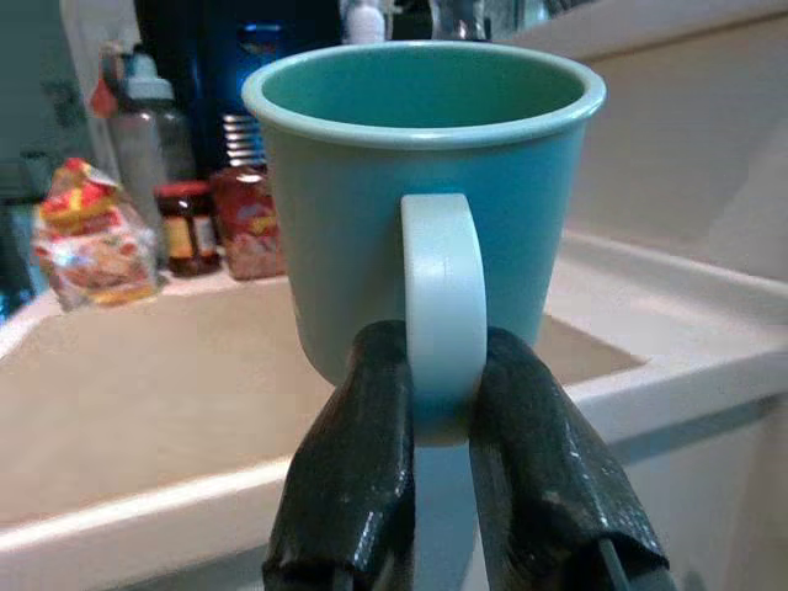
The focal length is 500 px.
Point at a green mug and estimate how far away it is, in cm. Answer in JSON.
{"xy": [422, 156], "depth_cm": 9.3}
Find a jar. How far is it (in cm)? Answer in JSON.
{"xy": [185, 202], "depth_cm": 56.0}
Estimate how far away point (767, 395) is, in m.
0.339
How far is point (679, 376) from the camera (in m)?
0.303
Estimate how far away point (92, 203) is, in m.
0.489
